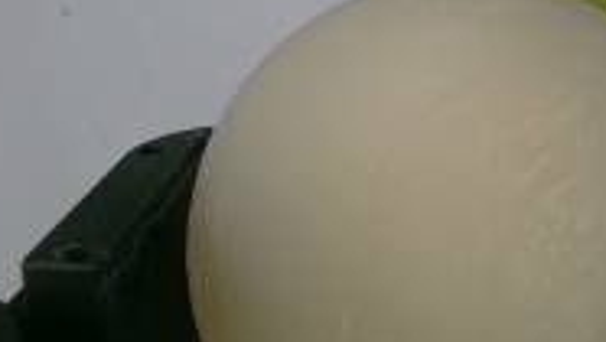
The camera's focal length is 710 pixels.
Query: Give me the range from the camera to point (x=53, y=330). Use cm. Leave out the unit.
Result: 7.0
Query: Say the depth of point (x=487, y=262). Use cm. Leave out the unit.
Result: 6.7
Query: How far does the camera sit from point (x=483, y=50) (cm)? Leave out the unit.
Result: 7.2
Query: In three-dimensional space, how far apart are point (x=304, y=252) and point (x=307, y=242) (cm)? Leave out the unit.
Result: 0.1
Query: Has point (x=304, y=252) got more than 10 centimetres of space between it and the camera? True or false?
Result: False
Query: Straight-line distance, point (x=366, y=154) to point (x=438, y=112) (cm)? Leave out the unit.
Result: 0.8
